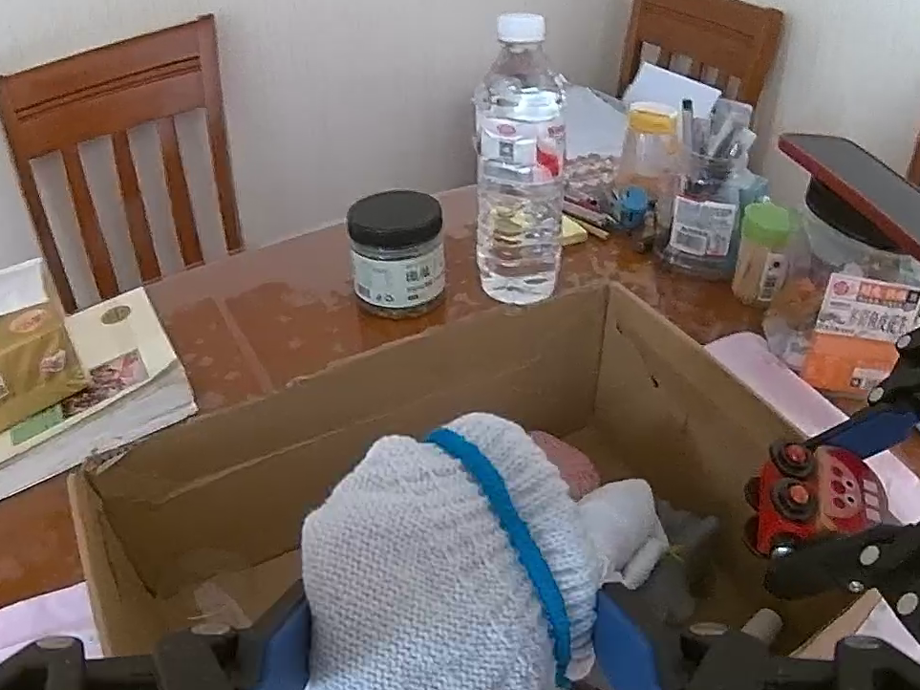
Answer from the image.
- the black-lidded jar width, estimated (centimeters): 6.7
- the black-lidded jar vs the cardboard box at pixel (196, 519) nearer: cardboard box
